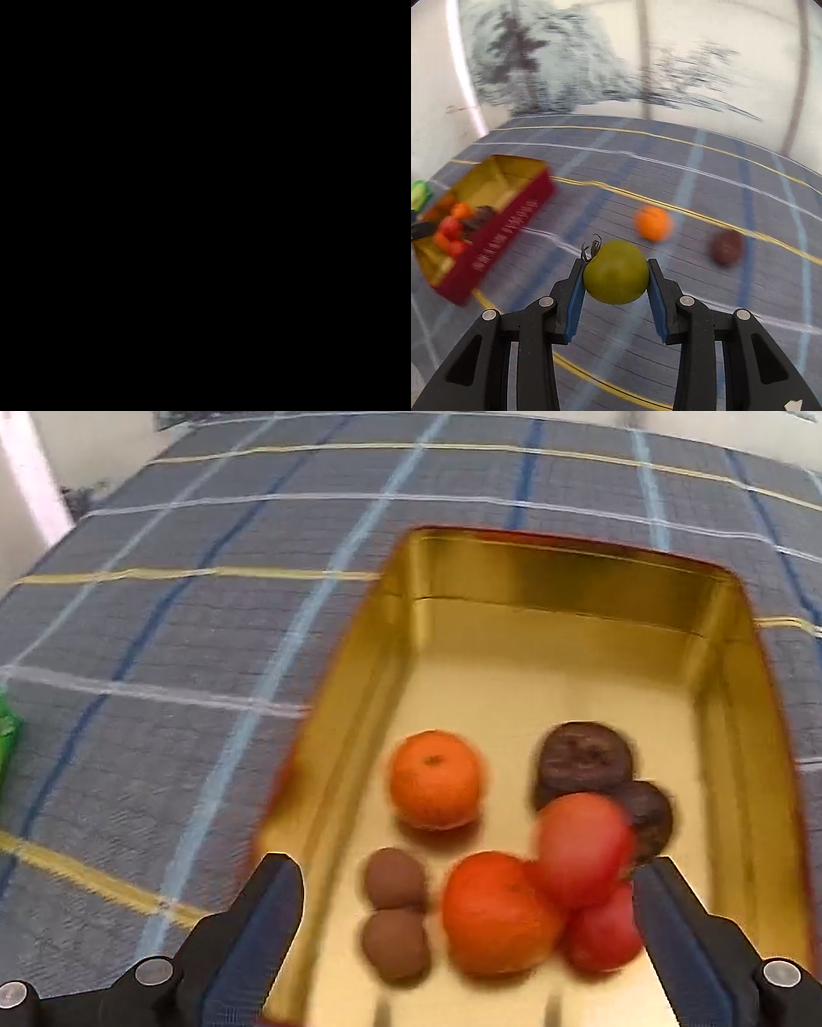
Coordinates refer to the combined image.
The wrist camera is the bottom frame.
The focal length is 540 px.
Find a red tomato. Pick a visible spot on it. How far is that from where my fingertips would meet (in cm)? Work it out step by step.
Where the fingertips would meet: at (464, 857), depth ≈ 13.1 cm
Red tomato: at (581, 847), depth ≈ 15.5 cm
Ahead = object depth − fingertip depth = 15.5 − 13.1 = 2.4 cm
Right of the fingertips ≈ 3.5 cm
Down from the fingertips ≈ 0.4 cm
Distance = √(ahead² + right² + down²) = √(2.4² + 3.5² + 0.4²) = 4.3 cm
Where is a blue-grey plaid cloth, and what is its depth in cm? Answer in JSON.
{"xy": [182, 684], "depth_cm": 26.5}
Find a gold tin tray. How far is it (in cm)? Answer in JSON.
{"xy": [551, 597], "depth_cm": 28.6}
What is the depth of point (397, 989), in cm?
17.0
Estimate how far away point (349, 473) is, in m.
0.422
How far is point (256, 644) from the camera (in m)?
0.284
